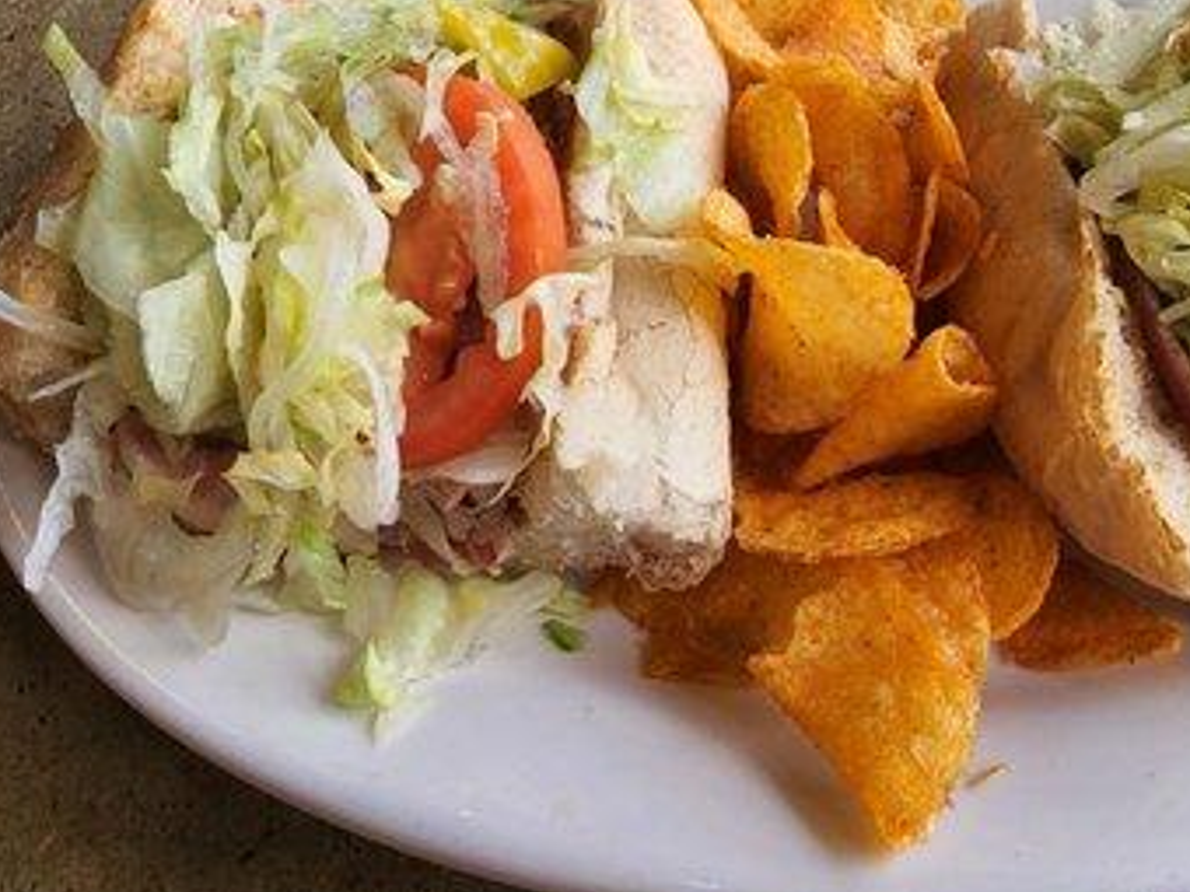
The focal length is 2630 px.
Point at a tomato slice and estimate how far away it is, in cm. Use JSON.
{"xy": [446, 281], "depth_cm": 45.1}
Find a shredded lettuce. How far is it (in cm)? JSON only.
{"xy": [274, 302], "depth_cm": 43.9}
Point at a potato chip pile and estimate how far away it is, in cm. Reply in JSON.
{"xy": [862, 386], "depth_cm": 46.4}
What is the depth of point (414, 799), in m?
0.421
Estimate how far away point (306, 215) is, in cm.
44.4
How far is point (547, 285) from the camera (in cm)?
44.3
